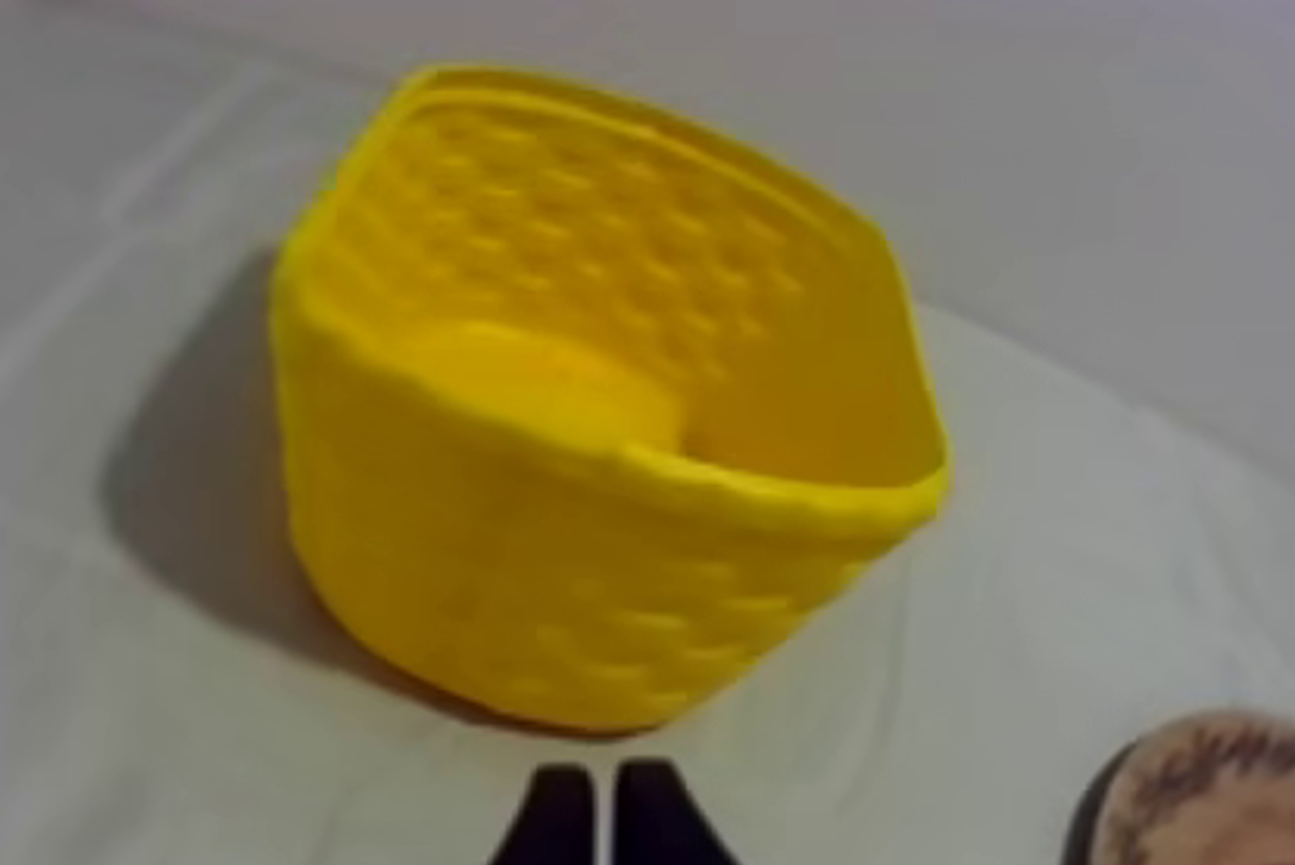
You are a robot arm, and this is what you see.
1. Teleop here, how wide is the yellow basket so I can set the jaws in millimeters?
My estimate is 173 millimetres.
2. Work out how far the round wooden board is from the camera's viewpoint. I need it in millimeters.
Close to 448 millimetres.
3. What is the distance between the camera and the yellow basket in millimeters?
That's 479 millimetres.
